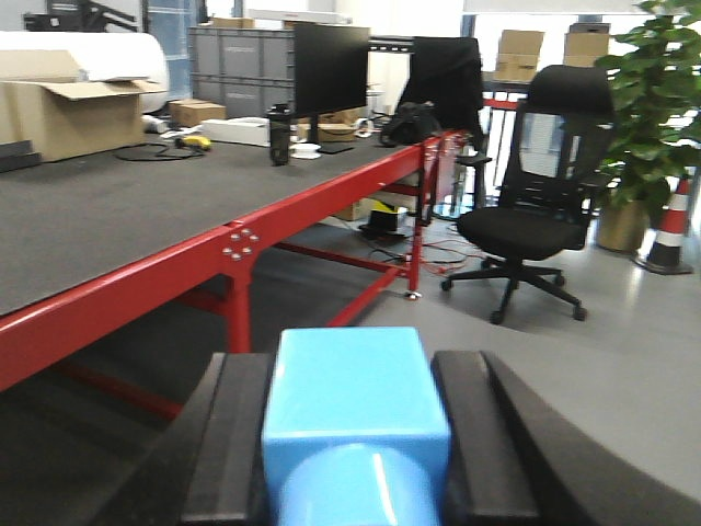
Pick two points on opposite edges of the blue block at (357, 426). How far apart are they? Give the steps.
Physical span ≈ 2.9 cm
Edges: (264, 426), (448, 426)
Span in pixels = 448 - 264 = 184 px
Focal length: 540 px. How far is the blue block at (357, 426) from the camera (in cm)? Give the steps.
Distance = focal length × physical span / span in pixels = 540 × 2.9 / 184 = 8.5 cm
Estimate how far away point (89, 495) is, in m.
1.400
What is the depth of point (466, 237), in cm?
232.9
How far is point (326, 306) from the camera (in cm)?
236.6
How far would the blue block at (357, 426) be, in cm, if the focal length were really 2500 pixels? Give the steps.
Distance = focal length × physical span / span in pixels = 2500 × 2.9 / 184 = 39.4 cm
